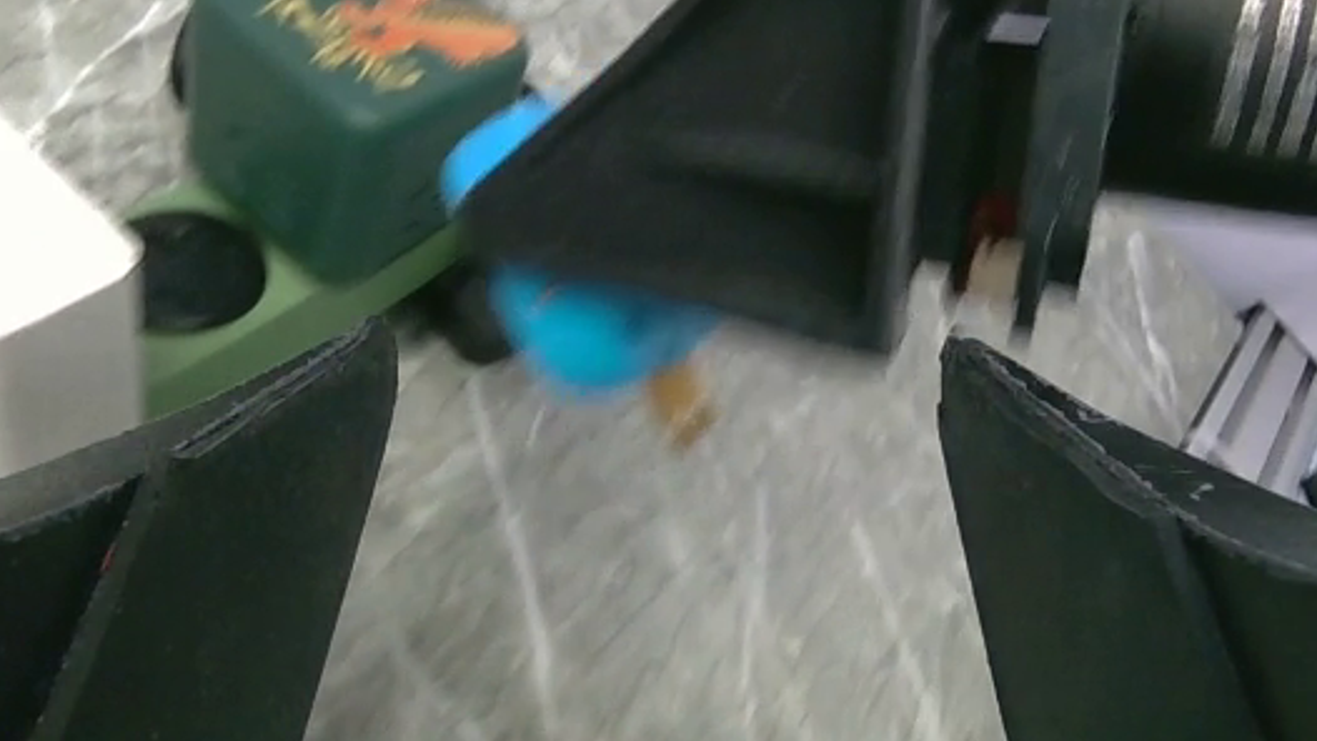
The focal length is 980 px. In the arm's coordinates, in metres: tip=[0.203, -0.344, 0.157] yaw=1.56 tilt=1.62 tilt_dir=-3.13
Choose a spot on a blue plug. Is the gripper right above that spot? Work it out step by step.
Blue plug: pixel (582, 331)
Where the gripper would land: (663, 353)
Offset right in the image ~ -0.005 m
Offset up in the image ~ 0.013 m
Image right, in the arm's axes = (cos(yaw), sin(yaw)) = (cos(1.56), sin(1.56)) = (0.011, 1.000)
Image up, in the arm's axes = (-sin(yaw), cos(yaw)) = (-1.000, 0.011)
Move = offset right * image right + offset up * image up = -0.005 * (0.011, 1.000) + 0.013 * (-1.000, 0.011) = (-0.013, -0.005) m
Target = tip + move = (0.203, -0.344) + (-0.013, -0.005) = (0.190, -0.349) m
Length of the move = sqrt((-0.013)**2 + (-0.005)**2) = 0.014 m
Lined up (within 0.02 m)? 0.014 < 0.02, so yes
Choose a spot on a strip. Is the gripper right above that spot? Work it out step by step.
Strip: pixel (281, 286)
Where the gripper would land: (663, 353)
Offset right in the image ~ -0.050 m
Offset up in the image ~ 0.058 m
Image right, in the arm's axes = (cos(yaw), sin(yaw)) = (cos(1.56), sin(1.56)) = (0.011, 1.000)
Image up, in the arm's axes = (-sin(yaw), cos(yaw)) = (-1.000, 0.011)
Move = offset right * image right + offset up * image up = -0.050 * (0.011, 1.000) + 0.058 * (-1.000, 0.011) = (-0.059, -0.049) m
Target = tip + move = (0.203, -0.344) + (-0.059, -0.049) = (0.144, -0.393) m
Length of the move = sqrt((-0.059)**2 + (-0.049)**2) = 0.077 m
Lined up (within 0.02 m)? 0.077 >= 0.02, so no
